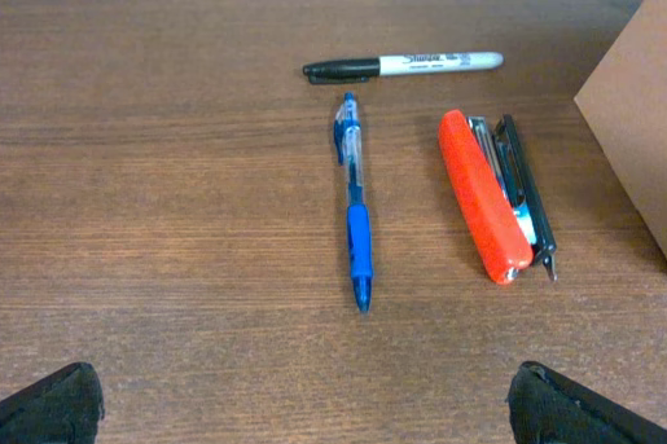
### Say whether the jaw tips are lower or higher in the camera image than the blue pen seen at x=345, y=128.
Lower

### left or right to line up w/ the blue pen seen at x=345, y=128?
Right

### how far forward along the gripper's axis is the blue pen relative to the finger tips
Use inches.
Approximately 7.2 inches

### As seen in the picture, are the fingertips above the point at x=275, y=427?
Yes

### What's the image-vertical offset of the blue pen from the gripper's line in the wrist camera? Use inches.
0.7 inches up

